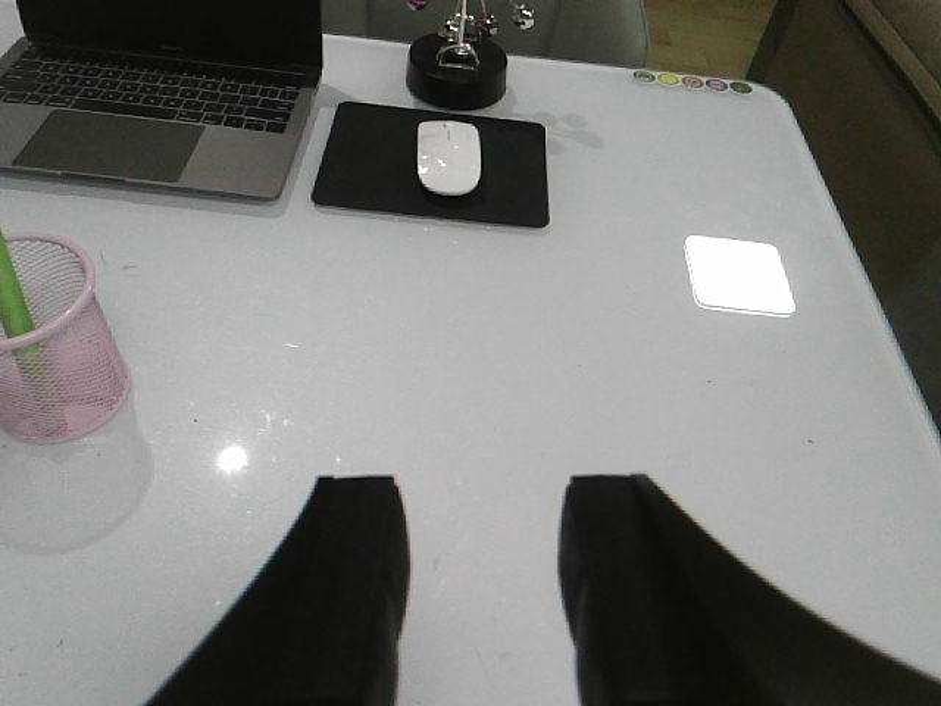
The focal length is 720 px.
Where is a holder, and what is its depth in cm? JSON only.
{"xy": [52, 346], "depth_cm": 39.7}
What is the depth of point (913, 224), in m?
1.08
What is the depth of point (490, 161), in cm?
68.6
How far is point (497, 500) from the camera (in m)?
0.46
